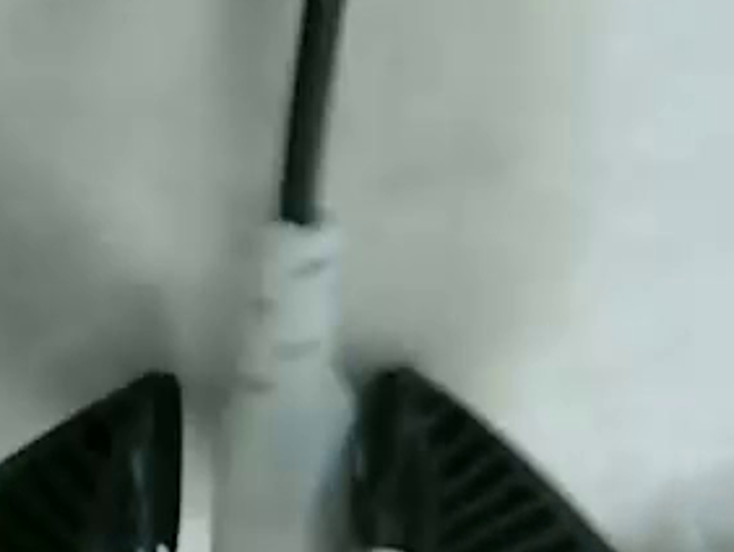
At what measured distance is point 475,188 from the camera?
0.398ft

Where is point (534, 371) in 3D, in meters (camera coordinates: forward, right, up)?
(0.131, 0.018, -0.010)

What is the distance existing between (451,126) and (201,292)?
0.101 ft

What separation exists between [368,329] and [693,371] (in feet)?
0.12

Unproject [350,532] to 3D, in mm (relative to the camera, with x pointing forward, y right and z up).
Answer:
(130, -2, -28)

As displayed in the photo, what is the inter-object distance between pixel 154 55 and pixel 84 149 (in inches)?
0.47

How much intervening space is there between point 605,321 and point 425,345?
1.9 cm

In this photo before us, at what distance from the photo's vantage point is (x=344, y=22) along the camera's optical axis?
113 millimetres

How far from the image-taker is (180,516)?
0.13 metres

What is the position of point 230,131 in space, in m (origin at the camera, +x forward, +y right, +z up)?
(0.115, -0.013, 0.014)

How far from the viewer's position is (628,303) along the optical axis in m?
0.13

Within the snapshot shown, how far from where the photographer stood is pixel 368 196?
0.12 m

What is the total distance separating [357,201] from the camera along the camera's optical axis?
12.0cm

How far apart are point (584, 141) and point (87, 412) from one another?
0.06 metres

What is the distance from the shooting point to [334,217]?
120 mm

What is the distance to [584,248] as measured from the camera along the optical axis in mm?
125

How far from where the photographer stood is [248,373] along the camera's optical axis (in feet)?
0.40

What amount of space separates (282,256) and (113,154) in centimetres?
2.0
